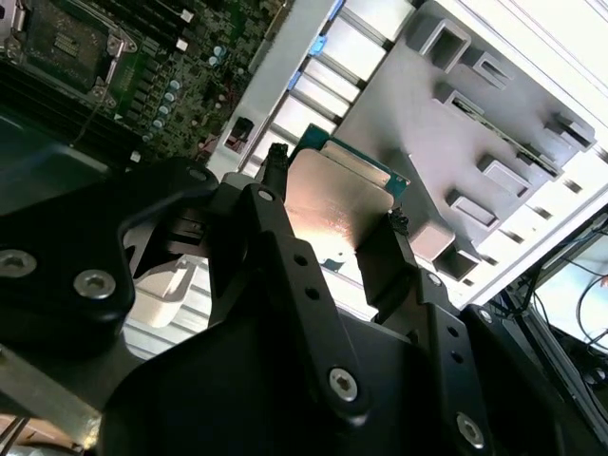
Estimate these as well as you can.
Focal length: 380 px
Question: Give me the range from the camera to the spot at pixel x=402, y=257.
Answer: The camera is 12.8 centimeters from the spot at pixel x=402, y=257.

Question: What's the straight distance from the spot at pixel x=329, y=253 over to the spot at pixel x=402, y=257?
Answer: Close to 3.7 centimeters.

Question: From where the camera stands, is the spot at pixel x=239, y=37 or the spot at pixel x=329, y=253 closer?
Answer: Going with the spot at pixel x=329, y=253.

